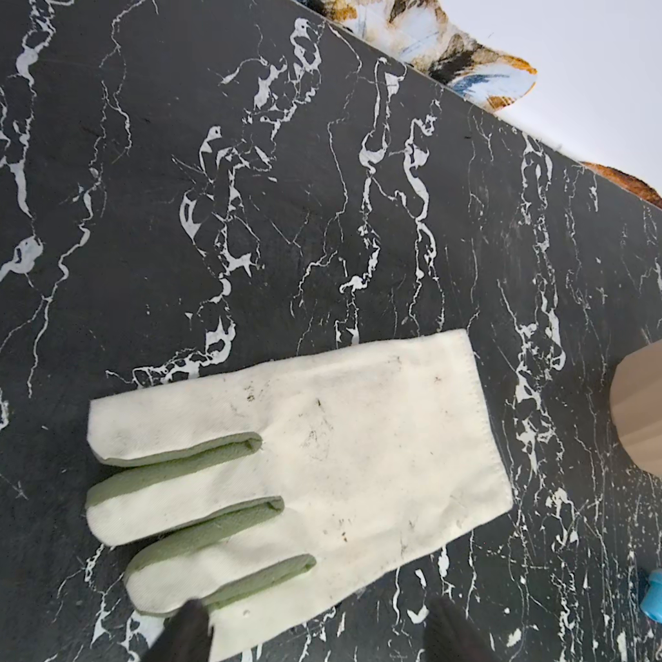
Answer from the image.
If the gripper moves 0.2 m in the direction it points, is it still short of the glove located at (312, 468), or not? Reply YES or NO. NO
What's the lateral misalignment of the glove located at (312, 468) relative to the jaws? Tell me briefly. About 0.006 m left.
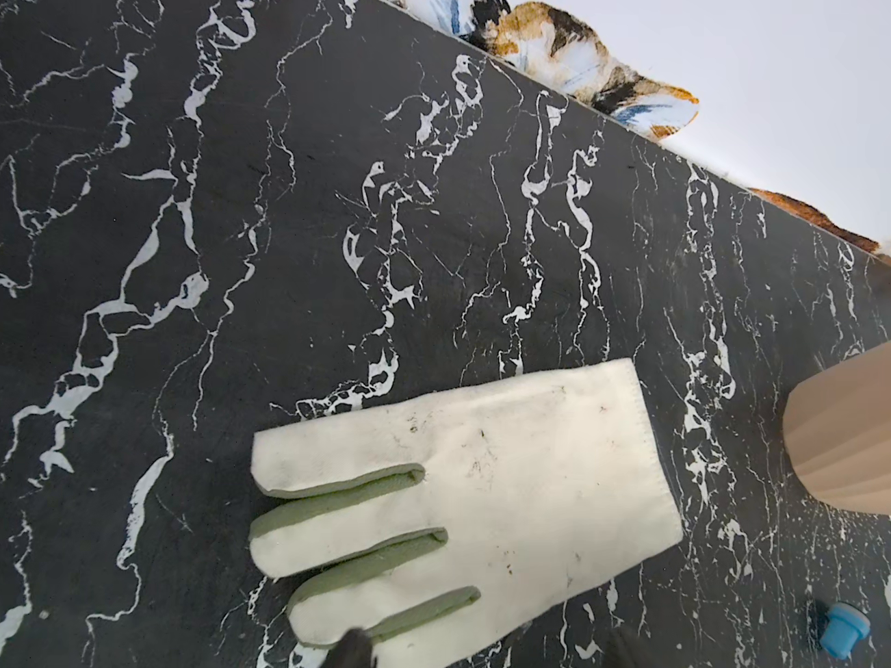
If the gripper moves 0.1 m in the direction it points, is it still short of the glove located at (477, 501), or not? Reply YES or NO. YES
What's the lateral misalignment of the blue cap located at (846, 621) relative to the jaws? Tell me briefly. About 0.272 m right.
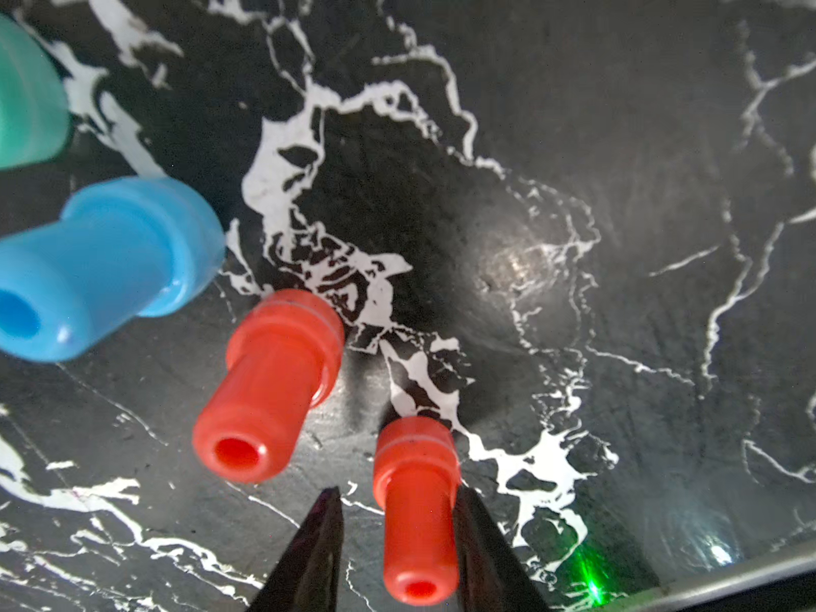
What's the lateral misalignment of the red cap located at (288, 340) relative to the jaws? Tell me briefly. About 0.025 m left.
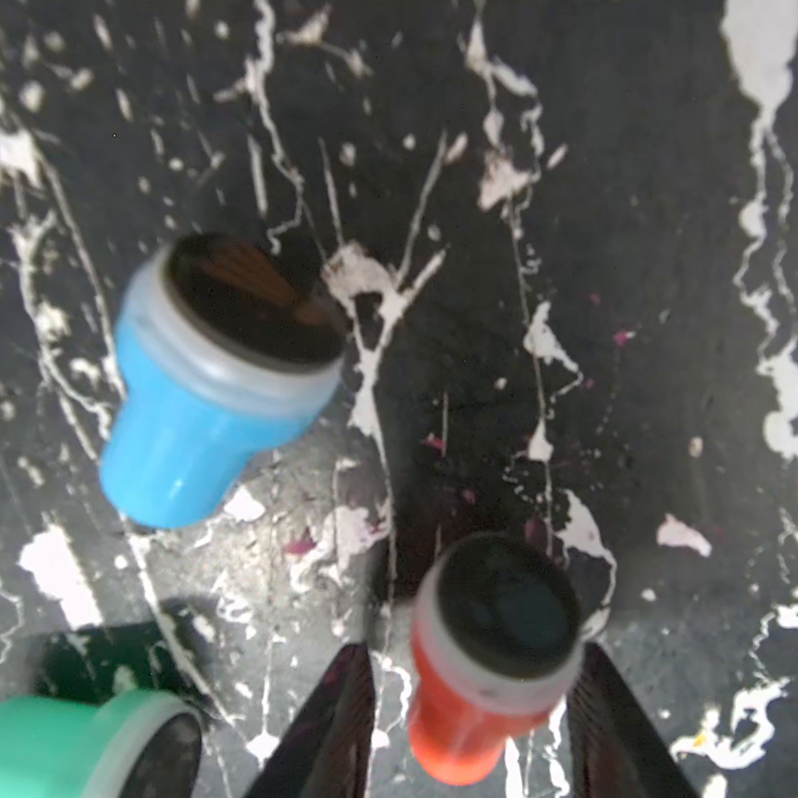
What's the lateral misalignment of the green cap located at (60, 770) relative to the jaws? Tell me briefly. About 0.066 m left.
